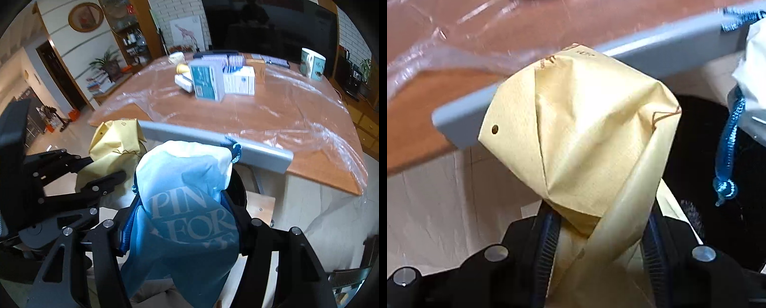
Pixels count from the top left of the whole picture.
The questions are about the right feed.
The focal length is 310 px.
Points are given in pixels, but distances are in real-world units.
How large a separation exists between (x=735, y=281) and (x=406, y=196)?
3.787ft

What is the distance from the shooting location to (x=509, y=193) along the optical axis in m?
1.10

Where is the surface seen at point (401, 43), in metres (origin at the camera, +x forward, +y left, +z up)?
(0.280, 0.195, 0.115)

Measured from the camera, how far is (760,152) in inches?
11.05

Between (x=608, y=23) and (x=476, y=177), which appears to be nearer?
(x=608, y=23)

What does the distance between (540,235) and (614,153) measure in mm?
32

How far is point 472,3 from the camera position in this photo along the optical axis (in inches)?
10.90

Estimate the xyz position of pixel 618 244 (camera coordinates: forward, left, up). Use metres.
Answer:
(0.082, -0.011, -0.025)

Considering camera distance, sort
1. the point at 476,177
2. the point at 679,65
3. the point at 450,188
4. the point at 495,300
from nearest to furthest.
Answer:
the point at 495,300
the point at 679,65
the point at 450,188
the point at 476,177

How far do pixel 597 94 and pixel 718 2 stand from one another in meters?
0.18

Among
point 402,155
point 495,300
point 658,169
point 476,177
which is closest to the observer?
point 495,300

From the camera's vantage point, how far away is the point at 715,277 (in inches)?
2.59

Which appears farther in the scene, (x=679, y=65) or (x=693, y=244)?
(x=679, y=65)

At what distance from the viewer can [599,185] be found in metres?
0.09

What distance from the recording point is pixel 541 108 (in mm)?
90

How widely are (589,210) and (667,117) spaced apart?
3.6 centimetres

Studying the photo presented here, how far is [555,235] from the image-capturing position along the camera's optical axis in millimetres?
92

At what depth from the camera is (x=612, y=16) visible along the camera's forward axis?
214 mm

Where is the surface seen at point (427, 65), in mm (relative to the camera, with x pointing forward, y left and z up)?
(237, 132, 74)

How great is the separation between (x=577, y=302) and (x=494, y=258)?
26mm

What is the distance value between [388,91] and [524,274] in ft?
0.81

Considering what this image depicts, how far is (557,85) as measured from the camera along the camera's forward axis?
0.09 m

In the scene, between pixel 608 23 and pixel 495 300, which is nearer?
pixel 495 300
